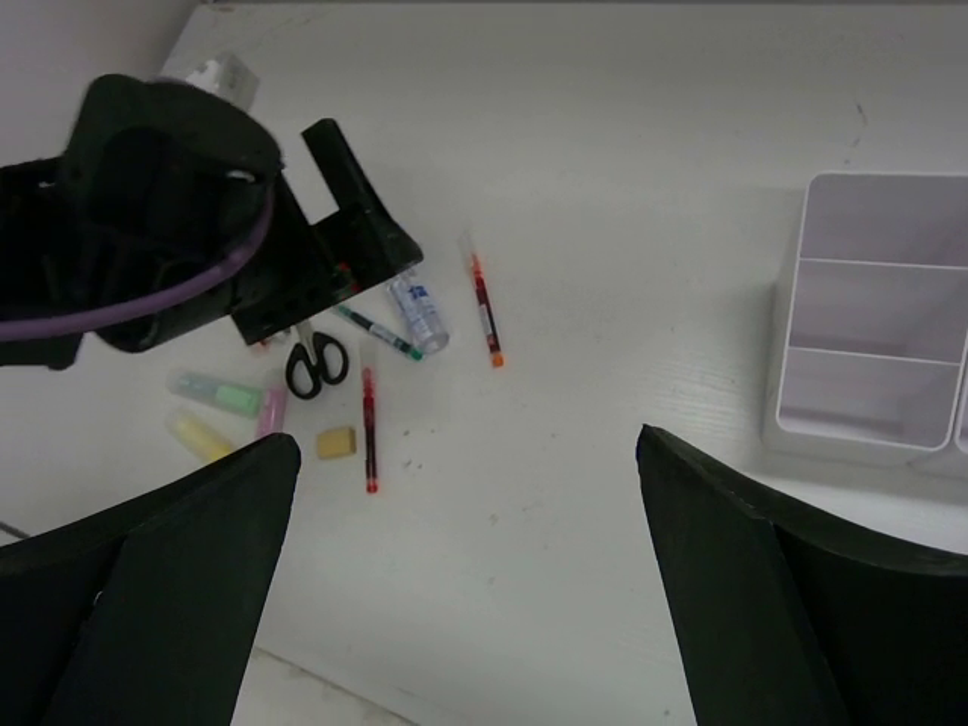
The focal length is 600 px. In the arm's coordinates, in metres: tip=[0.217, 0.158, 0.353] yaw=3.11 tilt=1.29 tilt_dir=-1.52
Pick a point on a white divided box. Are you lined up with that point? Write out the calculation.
White divided box: pixel (879, 333)
Where the gripper would land if lowered straight down: (605, 560)
Error right in the picture ≈ 0.205 m
Error up in the picture ≈ 0.138 m
Picture right, in the arm's axes = (cos(yaw), sin(yaw)) = (cos(3.11), sin(3.11)) = (-1.000, 0.032)
Picture up, in the arm's axes = (-sin(yaw), cos(yaw)) = (-0.032, -1.000)
Move = error right × picture right + error up × picture up = 0.205 × (-1.000, 0.032) + 0.138 × (-0.032, -1.000) = (-0.209, -0.131) m
New position = tip + move = (0.217, 0.158) + (-0.209, -0.131) = (0.008, 0.027) m
Length of the move = √((-0.209)² + (-0.131)²) = 0.247 m
Lined up (within 0.02 m)? 0.247 ≥ 0.02, so no
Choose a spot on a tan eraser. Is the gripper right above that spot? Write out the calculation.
Tan eraser: pixel (336, 442)
Where the gripper would land if lowered straight down: (605, 560)
Error right in the picture ≈ -0.222 m
Error up in the picture ≈ 0.106 m
Picture right, in the arm's axes = (cos(yaw), sin(yaw)) = (cos(3.11), sin(3.11)) = (-1.000, 0.032)
Picture up, in the arm's axes = (-sin(yaw), cos(yaw)) = (-0.032, -1.000)
Move = error right × picture right + error up × picture up = -0.222 × (-1.000, 0.032) + 0.106 × (-0.032, -1.000) = (0.219, -0.113) m
New position = tip + move = (0.217, 0.158) + (0.219, -0.113) = (0.436, 0.045) m
Length of the move = √(0.219² + (-0.113)²) = 0.246 m
Lined up (within 0.02 m)? 0.246 ≥ 0.02, so no
